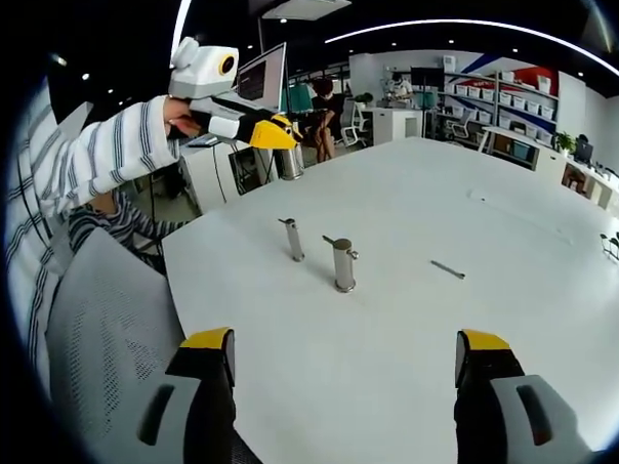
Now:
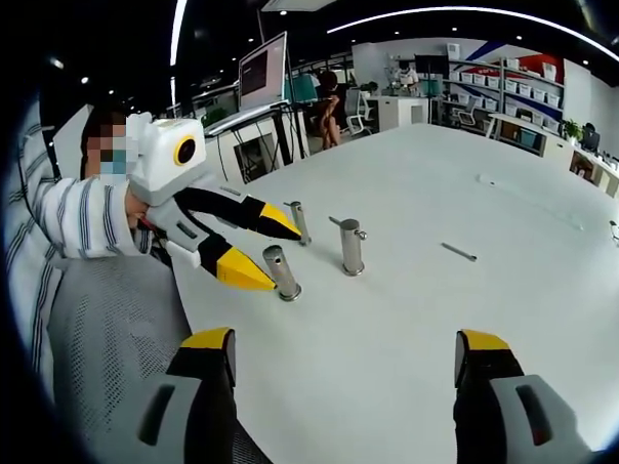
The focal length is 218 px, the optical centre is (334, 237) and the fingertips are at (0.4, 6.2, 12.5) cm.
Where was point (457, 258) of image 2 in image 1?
[446, 276]
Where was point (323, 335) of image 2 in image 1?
[316, 347]
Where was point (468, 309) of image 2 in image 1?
[456, 324]
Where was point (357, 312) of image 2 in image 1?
[348, 327]
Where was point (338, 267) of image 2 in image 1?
[331, 284]
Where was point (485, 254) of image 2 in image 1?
[474, 271]
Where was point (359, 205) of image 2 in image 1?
[351, 222]
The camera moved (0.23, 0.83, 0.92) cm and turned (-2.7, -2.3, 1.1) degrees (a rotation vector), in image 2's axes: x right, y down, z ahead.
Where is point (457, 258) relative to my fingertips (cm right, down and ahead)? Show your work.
In image 1: (446, 276)
Lens distortion: too large to triangulate
Depth ~ 24.2 cm
Right of the camera ~ 15.4 cm
Down from the camera ~ 2.7 cm
From the fingertips = (right, down, depth) - fingertips = (15.4, 2.7, 24.2) - (0.4, 6.2, 12.5) = (15.0, -3.5, 11.7) cm
Between the fingers? no
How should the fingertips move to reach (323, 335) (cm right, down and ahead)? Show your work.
In image 1: (316, 347)
Lens distortion: small
Without the rotation = (316, 347) rotated by (2.7, 2.3, -1.1) degrees = (327, 334)
Parallax in x = 327 - 323 = 4 px, too small to triangulate
Depth ~ 19.1 cm
Right of the camera ~ -1.1 cm
Down from the camera ~ 9.3 cm
From the fingertips = (right, down, depth) - fingertips = (-1.1, 9.3, 19.1) - (0.4, 6.2, 12.5) = (-1.5, 3.1, 6.6) cm
Between the fingers? no
